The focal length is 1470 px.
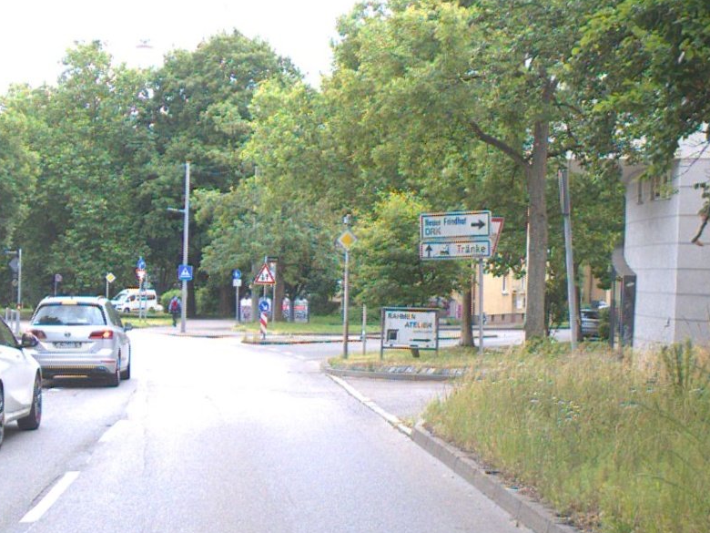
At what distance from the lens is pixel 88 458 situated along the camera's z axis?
14679mm

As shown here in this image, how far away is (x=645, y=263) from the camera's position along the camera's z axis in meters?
38.9

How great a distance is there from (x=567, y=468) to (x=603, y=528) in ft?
5.77

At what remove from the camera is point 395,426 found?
18.7 meters

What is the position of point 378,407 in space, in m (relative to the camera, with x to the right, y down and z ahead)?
(0.34, 2.02, 22.06)

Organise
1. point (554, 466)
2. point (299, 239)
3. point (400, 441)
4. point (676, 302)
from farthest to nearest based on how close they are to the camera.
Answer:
point (299, 239) > point (676, 302) > point (400, 441) > point (554, 466)

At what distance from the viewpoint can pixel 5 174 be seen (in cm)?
6931

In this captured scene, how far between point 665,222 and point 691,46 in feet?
95.3

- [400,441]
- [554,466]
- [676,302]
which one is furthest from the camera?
[676,302]

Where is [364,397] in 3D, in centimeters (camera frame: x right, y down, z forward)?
(16, 212, 2491)

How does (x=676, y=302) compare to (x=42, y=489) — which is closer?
(x=42, y=489)

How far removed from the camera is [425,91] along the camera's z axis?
1107 inches

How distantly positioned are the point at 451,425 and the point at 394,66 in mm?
15204

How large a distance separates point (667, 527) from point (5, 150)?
65515 mm

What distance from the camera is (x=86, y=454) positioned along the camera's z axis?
15.0 m

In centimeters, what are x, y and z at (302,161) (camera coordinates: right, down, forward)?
(-172, -323, 4778)

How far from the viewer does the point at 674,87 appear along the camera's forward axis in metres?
8.87

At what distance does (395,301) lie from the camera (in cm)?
3549

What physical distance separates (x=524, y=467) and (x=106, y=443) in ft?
19.4

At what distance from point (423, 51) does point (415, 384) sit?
21.4 feet

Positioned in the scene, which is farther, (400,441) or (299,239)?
(299,239)

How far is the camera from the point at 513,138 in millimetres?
33238

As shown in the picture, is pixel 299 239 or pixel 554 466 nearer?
pixel 554 466
